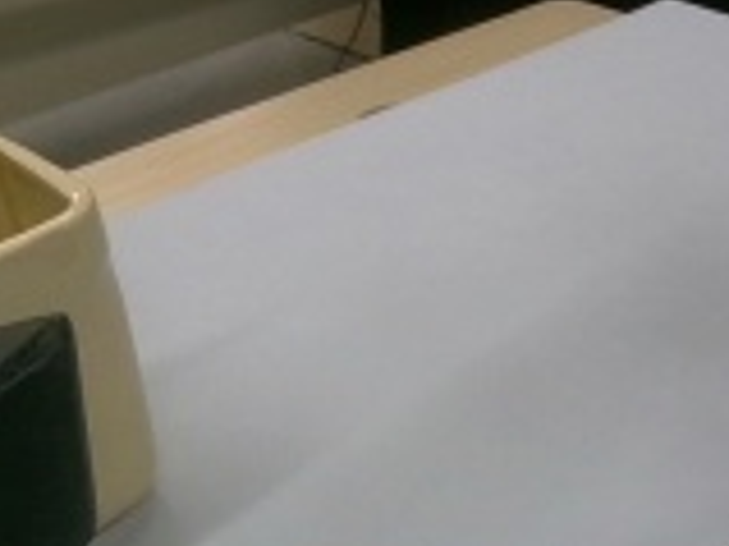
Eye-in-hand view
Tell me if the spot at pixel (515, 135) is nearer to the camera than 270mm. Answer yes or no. no
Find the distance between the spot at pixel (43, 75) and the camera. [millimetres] approximately 1637mm
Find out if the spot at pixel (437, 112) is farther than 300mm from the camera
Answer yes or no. yes
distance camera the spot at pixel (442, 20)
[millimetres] approximately 1620mm
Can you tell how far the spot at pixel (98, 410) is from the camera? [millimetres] approximately 298mm
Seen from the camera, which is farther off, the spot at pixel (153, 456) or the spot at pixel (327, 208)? the spot at pixel (327, 208)
